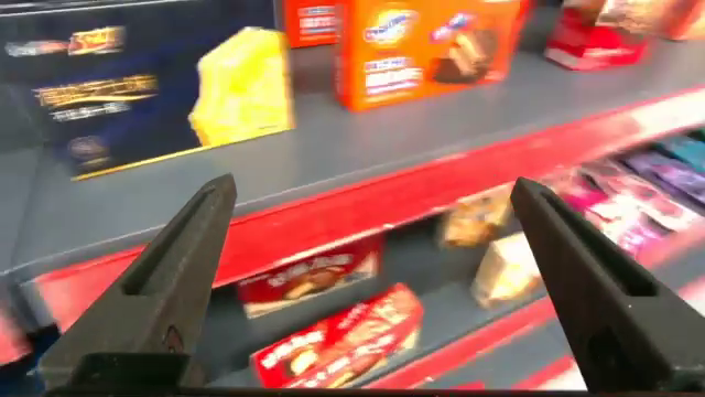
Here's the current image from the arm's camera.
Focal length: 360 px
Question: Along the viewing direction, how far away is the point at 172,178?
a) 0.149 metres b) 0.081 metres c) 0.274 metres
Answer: c

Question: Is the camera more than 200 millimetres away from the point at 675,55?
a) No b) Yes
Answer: b

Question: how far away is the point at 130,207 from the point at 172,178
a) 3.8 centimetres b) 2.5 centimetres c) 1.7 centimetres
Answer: a

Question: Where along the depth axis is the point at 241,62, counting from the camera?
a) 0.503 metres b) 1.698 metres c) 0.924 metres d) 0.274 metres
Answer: d

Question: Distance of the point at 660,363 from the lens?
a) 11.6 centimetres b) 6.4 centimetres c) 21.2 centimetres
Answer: b

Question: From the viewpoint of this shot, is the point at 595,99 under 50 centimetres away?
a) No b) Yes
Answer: b

